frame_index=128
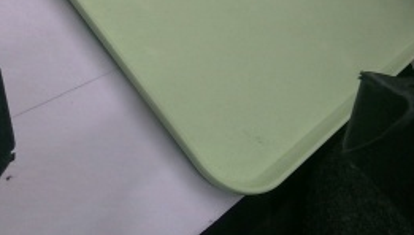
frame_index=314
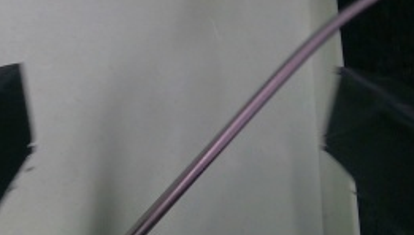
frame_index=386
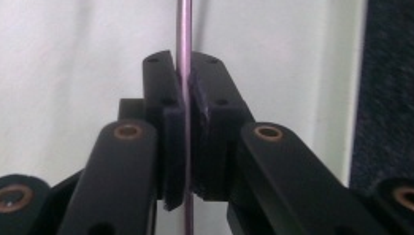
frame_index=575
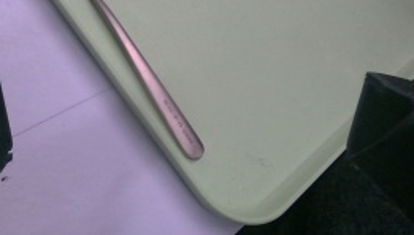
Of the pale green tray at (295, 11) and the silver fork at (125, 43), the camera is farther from the pale green tray.
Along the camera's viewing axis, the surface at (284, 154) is 225 mm out.
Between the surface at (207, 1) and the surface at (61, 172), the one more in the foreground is the surface at (61, 172).
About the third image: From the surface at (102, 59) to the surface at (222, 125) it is 72 mm.
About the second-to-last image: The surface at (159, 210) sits 134 mm from the camera.
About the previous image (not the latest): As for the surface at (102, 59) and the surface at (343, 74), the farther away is the surface at (343, 74).
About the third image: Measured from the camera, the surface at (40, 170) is 124 mm away.
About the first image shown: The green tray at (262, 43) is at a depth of 269 mm.
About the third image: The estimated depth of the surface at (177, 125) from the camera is 86 mm.
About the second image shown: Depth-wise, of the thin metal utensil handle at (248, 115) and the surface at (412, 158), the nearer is the surface at (412, 158).
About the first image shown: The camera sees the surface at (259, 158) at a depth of 220 mm.
